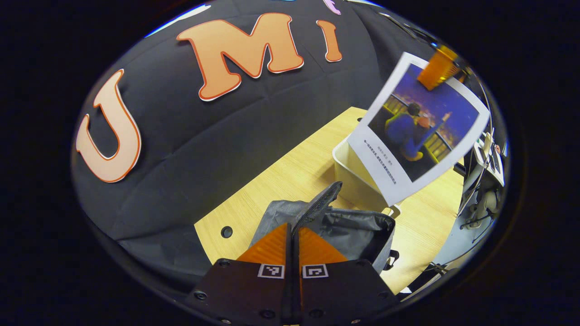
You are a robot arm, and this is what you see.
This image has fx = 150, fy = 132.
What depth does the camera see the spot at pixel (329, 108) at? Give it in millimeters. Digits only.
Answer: 677
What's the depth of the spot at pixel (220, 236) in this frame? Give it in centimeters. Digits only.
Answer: 44
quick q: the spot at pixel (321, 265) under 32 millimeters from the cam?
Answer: No.
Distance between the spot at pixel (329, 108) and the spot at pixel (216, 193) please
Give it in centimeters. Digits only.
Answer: 69
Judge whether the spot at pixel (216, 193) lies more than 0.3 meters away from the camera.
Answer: Yes.
